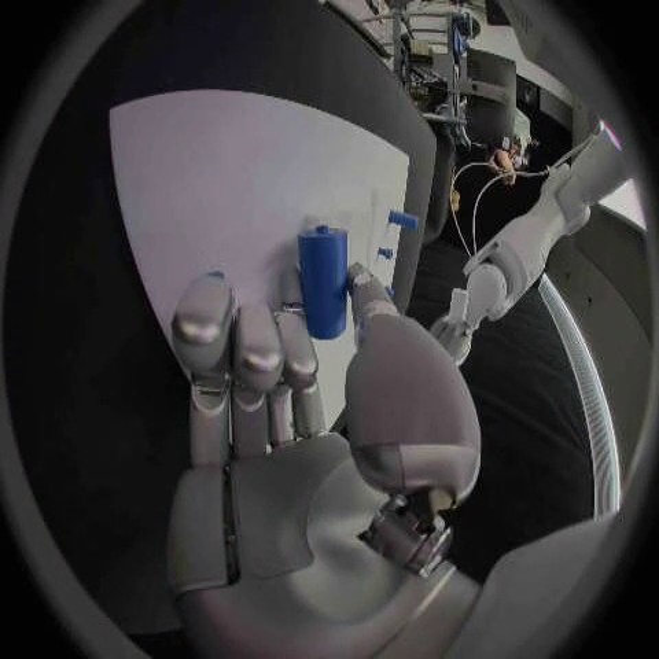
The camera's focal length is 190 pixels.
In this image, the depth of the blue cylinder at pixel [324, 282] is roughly 120 mm.
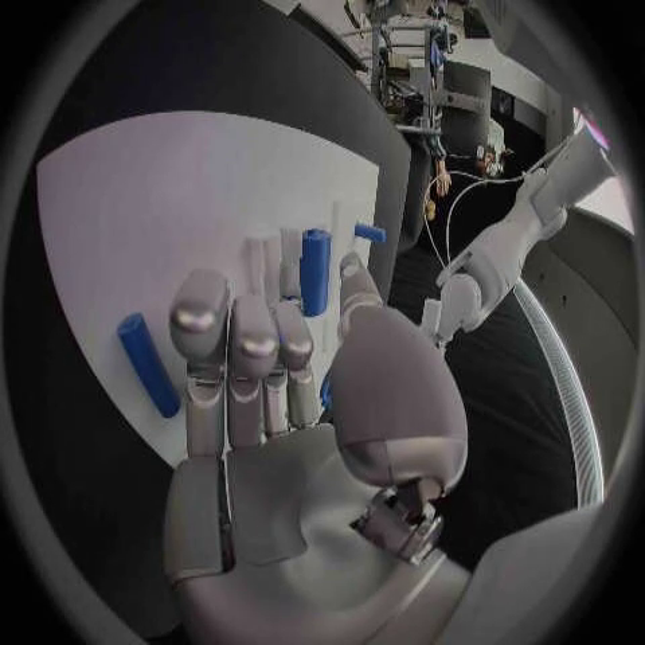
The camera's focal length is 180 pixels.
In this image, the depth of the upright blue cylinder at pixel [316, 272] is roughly 141 mm.
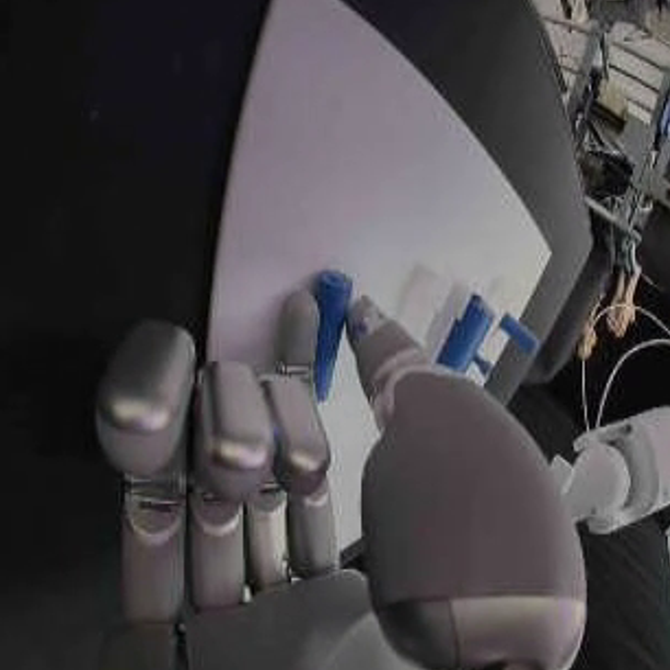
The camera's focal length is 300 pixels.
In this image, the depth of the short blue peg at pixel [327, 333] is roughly 132 mm.
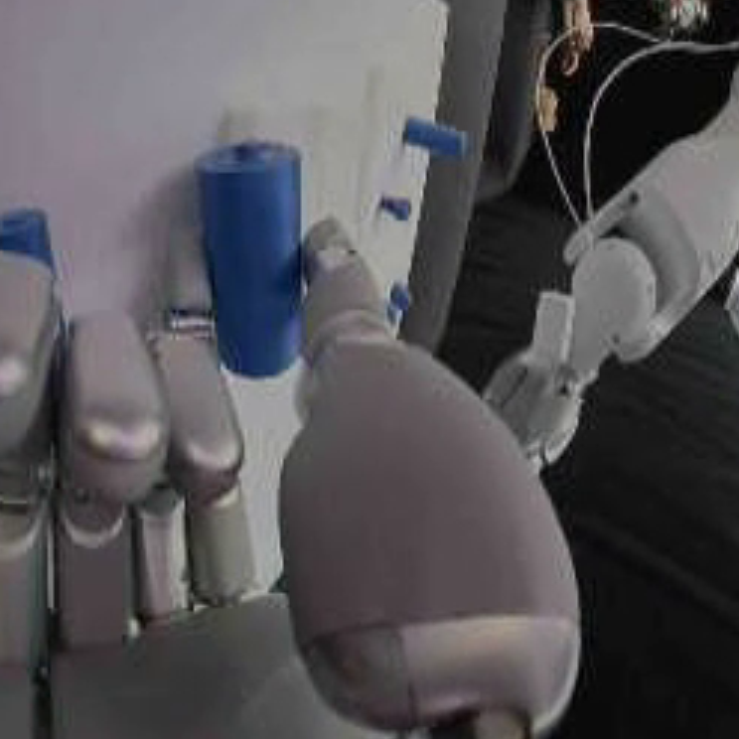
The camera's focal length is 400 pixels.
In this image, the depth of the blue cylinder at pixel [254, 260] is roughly 117 mm.
